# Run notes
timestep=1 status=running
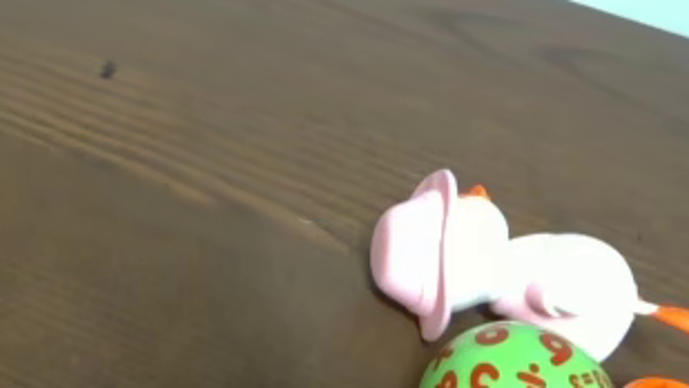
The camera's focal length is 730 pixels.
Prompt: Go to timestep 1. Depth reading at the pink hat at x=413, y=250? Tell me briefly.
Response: Roughly 11.2 in.

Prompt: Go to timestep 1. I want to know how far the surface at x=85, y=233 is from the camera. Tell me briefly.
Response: Close to 11.9 in.

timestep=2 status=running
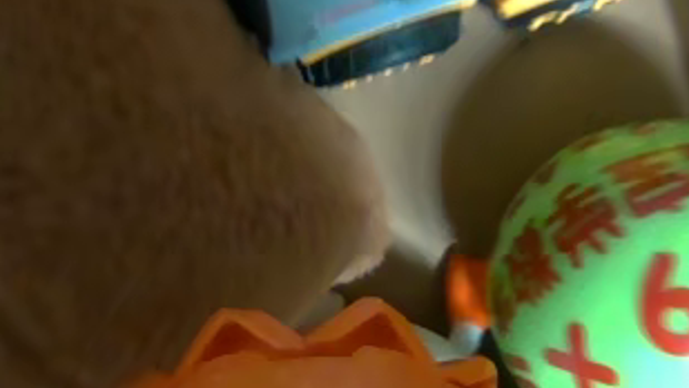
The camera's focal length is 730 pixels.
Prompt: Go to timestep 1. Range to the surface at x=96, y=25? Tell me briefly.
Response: The depth is 16.5 in.

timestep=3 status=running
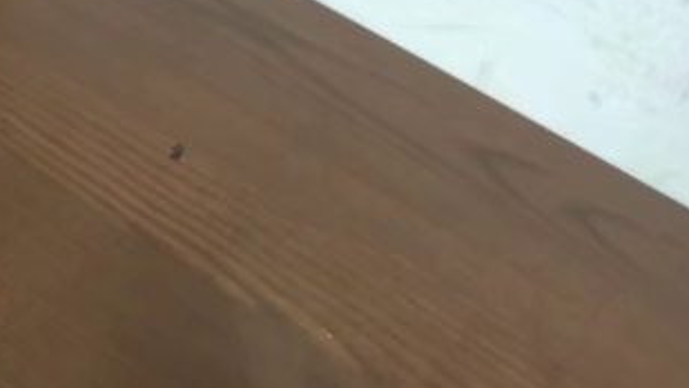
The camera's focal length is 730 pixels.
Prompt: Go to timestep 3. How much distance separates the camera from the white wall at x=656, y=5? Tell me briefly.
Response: I'd estimate 22.3 in.

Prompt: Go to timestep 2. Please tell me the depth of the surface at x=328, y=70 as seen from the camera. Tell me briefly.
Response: It's 5.0 in away.

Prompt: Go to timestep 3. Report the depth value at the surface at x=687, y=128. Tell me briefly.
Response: Roughly 23.6 in from the viewpoint.

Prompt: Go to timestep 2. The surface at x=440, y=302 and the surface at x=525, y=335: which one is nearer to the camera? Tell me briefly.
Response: The surface at x=525, y=335 is nearer the lens.

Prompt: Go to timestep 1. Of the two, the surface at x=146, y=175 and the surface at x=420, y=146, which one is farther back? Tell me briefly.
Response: The surface at x=420, y=146 is the farther one.

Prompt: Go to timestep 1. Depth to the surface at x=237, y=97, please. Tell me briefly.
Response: It's 15.7 in away.

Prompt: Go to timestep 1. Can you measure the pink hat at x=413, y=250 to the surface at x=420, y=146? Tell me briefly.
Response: roughly 5.0 in

